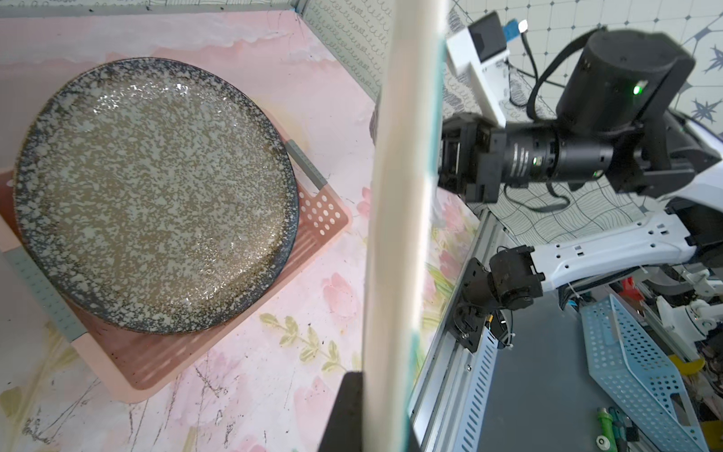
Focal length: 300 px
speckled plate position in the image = (155, 192)
